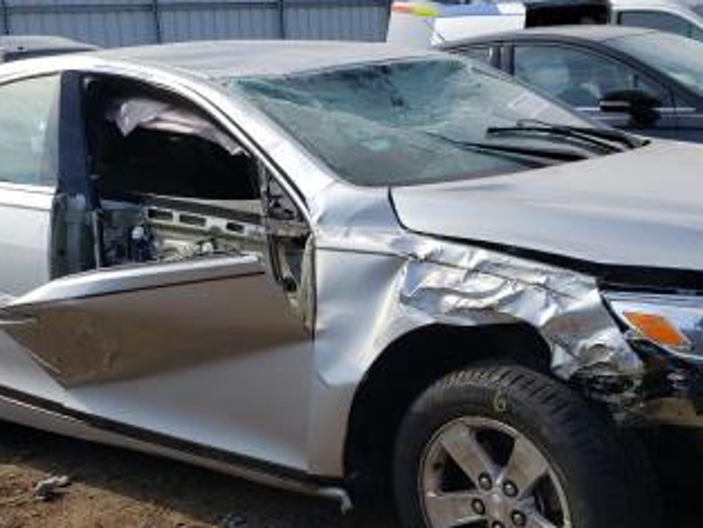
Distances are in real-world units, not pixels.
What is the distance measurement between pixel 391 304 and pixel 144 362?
1060mm

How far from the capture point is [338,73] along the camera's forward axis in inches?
168

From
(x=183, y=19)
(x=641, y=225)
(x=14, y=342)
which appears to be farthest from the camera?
(x=183, y=19)

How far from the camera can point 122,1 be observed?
64.6ft

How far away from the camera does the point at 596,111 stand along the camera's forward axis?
23.6 feet

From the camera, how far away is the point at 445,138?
404 cm

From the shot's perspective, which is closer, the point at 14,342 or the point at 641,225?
the point at 641,225

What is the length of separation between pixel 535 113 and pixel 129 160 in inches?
59.2

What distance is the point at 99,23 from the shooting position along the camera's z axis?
64.5 ft

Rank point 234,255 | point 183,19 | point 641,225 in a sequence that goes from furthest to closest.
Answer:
point 183,19 → point 234,255 → point 641,225

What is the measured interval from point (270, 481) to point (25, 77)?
1895mm

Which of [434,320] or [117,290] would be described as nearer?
[434,320]

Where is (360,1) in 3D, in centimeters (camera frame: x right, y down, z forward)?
(18, -482, 2283)

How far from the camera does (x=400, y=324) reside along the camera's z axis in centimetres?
330

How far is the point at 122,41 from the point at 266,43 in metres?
15.9

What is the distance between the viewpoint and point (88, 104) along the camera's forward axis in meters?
4.36

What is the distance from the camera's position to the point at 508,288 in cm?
312

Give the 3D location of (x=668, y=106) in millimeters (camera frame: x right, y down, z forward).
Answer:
(1842, -913, 7099)

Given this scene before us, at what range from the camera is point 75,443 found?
17.0 ft

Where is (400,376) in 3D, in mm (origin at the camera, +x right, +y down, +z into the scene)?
(141, 320, 3467)

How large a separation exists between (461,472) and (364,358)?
0.42m

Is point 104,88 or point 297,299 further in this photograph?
point 104,88

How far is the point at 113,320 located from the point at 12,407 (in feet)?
2.71
